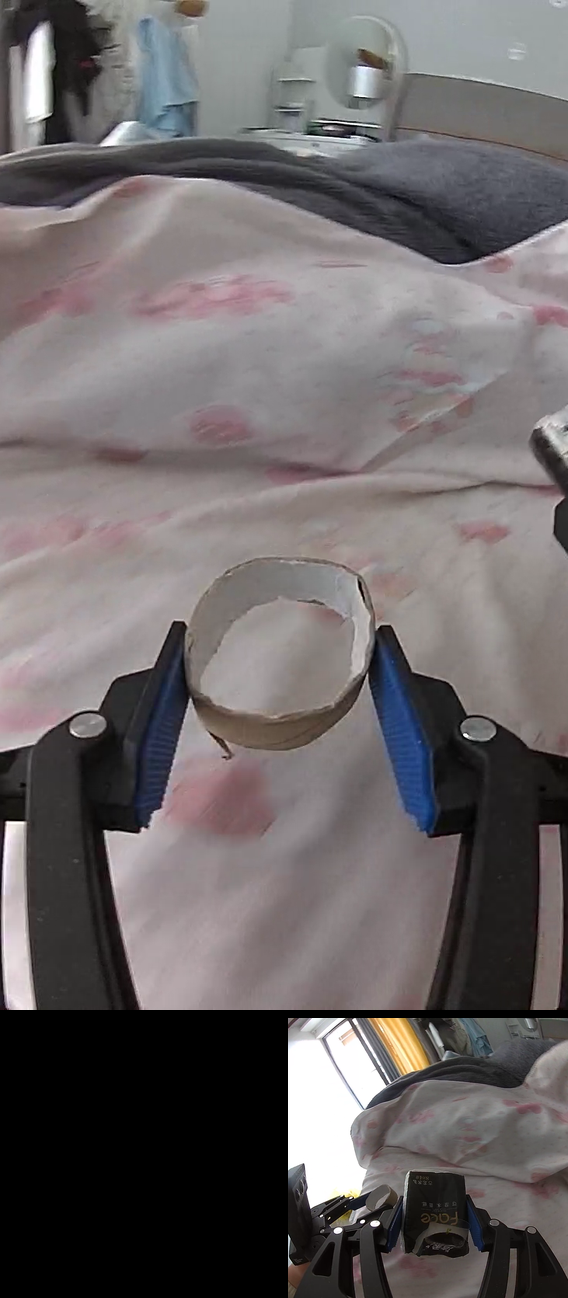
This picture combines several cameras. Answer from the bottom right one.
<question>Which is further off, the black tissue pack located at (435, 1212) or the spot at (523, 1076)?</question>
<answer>Looks like the spot at (523, 1076).</answer>
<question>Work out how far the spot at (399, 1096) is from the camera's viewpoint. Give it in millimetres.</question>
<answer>I'd estimate 300 mm.</answer>
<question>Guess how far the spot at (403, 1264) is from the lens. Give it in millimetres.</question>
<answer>125 mm from the camera.</answer>
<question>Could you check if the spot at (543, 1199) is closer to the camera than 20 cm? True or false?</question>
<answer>True</answer>
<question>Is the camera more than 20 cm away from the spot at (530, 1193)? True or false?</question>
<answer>False</answer>
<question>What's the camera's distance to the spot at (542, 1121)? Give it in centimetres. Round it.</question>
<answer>11 cm, roughly.</answer>
